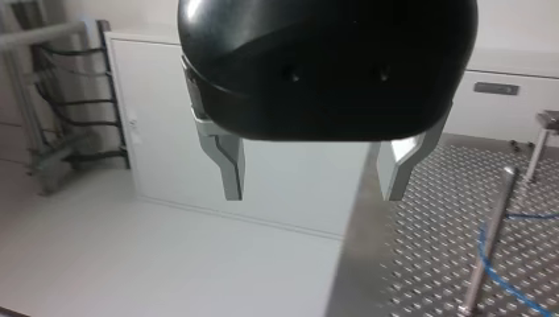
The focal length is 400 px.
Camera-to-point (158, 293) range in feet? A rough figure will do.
approximately 4 feet
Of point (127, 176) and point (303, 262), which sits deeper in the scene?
point (127, 176)
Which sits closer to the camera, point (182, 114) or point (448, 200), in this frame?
point (448, 200)
